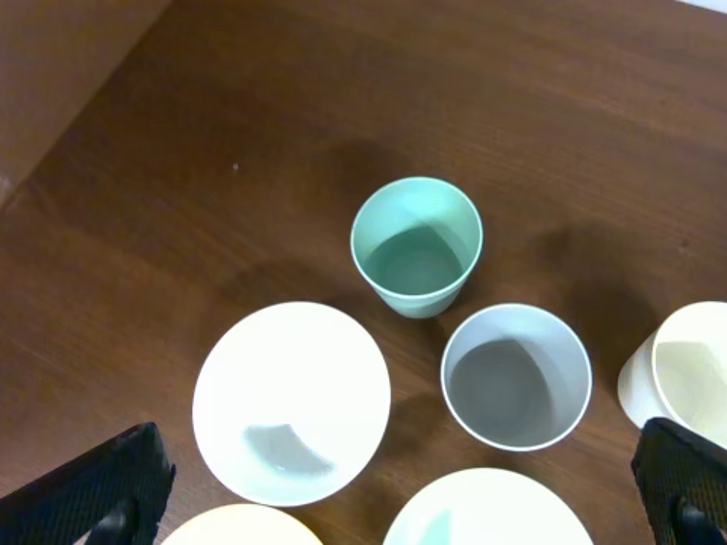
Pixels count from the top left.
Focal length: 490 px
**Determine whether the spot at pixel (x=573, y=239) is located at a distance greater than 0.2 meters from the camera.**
yes

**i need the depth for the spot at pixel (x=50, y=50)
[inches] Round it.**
17 inches

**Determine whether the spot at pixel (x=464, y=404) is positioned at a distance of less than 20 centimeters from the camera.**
no

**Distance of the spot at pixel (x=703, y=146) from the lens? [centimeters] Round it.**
38 centimeters

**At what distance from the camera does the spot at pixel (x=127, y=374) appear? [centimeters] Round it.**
38 centimeters

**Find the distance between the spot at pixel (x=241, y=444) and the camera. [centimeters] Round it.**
33 centimeters

